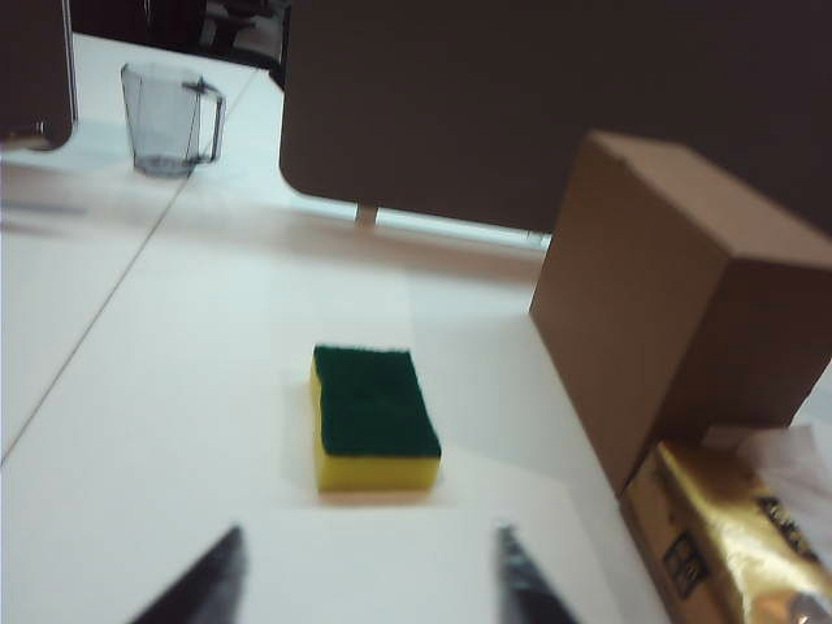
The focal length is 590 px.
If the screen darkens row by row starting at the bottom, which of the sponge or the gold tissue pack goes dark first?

the gold tissue pack

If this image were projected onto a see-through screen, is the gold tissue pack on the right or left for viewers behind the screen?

left

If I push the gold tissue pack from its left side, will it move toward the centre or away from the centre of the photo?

away from the centre

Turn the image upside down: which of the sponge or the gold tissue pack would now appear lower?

the sponge

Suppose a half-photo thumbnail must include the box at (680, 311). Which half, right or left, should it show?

right

